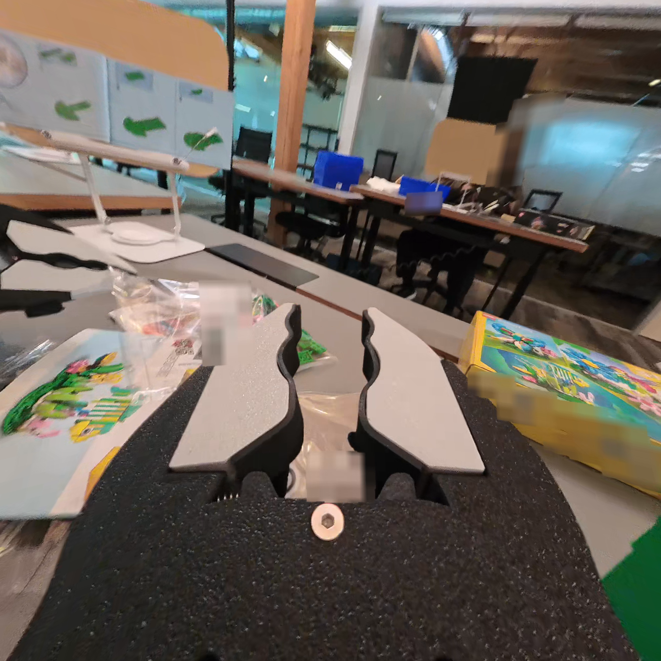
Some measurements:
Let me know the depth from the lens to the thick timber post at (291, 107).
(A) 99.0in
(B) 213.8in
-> A
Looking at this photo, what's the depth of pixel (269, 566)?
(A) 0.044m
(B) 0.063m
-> A
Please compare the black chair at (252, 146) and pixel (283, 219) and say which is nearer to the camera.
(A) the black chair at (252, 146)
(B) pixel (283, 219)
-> B
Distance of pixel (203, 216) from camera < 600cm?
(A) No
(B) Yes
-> B
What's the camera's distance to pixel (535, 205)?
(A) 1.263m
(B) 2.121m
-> B
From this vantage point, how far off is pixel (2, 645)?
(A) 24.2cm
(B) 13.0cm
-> B
